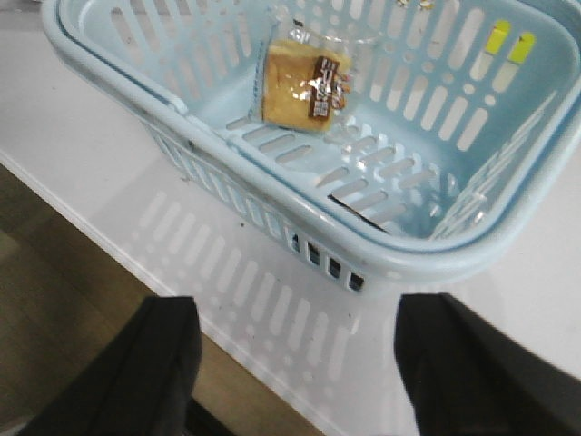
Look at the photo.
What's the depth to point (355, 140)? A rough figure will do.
approximately 442 mm
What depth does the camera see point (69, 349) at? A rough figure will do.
approximately 1155 mm
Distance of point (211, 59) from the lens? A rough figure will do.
approximately 427 mm
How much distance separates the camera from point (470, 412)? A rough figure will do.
approximately 73 mm
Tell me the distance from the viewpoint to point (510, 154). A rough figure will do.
approximately 278 mm
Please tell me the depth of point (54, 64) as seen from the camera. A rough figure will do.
approximately 501 mm
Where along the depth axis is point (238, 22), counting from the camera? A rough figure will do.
approximately 427 mm
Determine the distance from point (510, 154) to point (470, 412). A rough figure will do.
approximately 241 mm
